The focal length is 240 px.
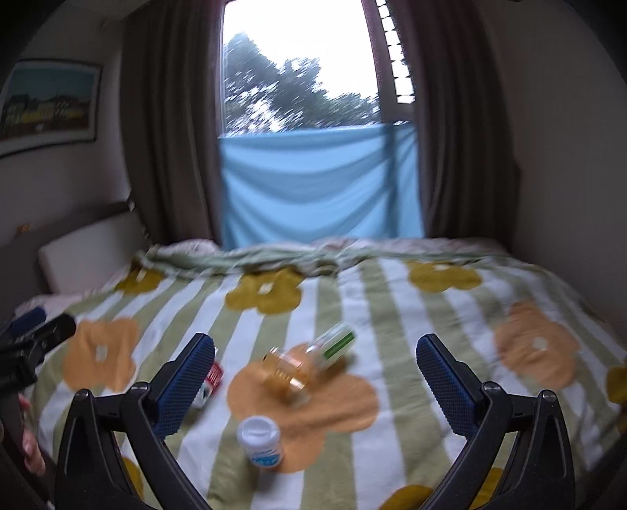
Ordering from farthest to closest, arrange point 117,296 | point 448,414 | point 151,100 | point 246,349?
point 151,100, point 117,296, point 246,349, point 448,414

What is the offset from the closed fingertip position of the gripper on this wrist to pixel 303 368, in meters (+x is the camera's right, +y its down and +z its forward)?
(-0.021, 0.145, 0.278)

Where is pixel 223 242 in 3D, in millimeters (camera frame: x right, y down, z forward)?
(-496, -141, 1258)

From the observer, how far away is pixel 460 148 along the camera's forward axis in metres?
0.901

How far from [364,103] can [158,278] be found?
130.1cm

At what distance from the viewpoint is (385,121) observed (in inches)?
41.93

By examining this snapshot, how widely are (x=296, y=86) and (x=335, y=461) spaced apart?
1.479 m

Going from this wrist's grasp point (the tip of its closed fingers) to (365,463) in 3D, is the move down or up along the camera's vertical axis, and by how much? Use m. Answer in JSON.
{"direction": "down", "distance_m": 0.241}

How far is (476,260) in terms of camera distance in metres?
0.791

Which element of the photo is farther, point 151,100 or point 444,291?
point 151,100

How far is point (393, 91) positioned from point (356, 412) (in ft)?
4.582

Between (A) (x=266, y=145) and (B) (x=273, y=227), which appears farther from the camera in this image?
(B) (x=273, y=227)

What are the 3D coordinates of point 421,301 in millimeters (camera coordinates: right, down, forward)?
(281, 87, 587)

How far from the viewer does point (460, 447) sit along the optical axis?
0.237 m

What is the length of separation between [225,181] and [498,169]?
146.7 cm

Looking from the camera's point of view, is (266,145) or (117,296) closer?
(117,296)

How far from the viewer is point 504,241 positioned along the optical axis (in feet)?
3.310

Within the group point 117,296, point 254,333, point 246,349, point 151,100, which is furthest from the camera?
point 151,100

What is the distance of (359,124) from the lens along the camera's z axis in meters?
1.114

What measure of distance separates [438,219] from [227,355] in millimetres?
1071

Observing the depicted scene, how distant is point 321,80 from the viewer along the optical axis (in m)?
1.018

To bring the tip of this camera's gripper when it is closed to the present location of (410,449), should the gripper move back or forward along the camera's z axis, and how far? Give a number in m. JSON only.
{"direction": "forward", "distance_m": 0.129}

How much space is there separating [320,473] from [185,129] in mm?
1306

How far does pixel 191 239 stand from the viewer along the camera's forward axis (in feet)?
3.678

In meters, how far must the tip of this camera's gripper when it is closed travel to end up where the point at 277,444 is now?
0.244

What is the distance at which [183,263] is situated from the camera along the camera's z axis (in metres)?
0.867

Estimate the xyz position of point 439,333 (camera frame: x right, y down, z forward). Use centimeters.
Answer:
(29.0, 15.1, 49.2)
